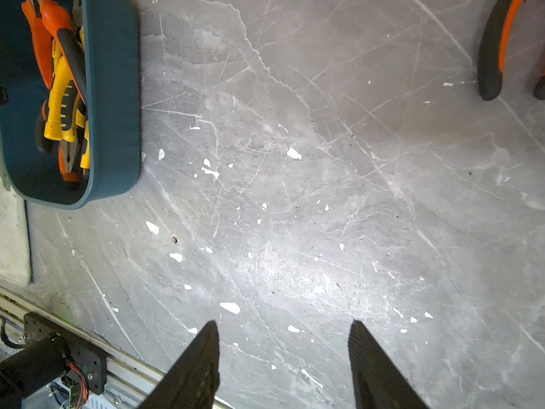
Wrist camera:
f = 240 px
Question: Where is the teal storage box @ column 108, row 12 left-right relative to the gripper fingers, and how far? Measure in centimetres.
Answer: Left by 17.1cm.

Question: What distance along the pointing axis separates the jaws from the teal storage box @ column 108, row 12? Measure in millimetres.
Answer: 223mm.

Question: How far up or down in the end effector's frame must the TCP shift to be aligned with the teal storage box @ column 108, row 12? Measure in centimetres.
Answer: Up by 13.7cm.

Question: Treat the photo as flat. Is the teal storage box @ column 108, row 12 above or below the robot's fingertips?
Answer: Above.

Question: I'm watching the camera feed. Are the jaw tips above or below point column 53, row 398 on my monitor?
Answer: Above.

